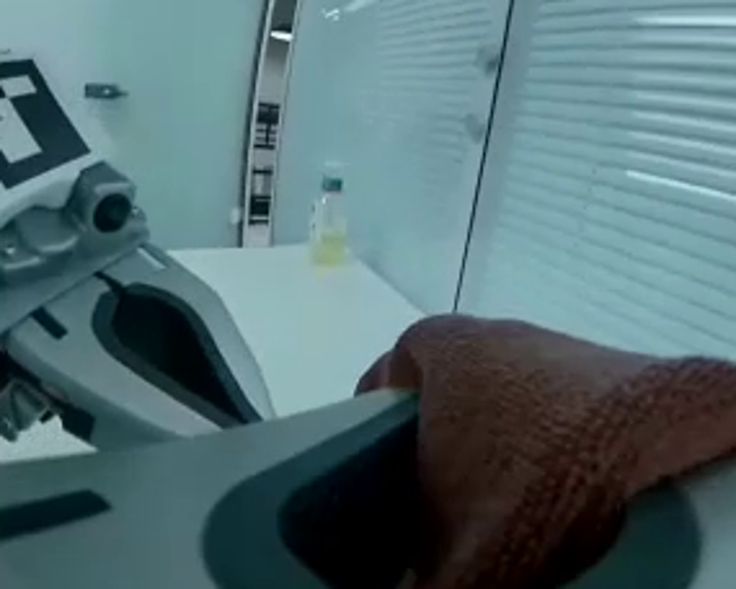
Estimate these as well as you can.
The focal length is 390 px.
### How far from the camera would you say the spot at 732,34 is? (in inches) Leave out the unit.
7.8

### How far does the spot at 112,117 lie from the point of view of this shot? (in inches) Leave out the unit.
72.6

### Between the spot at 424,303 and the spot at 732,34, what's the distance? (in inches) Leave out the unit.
23.8

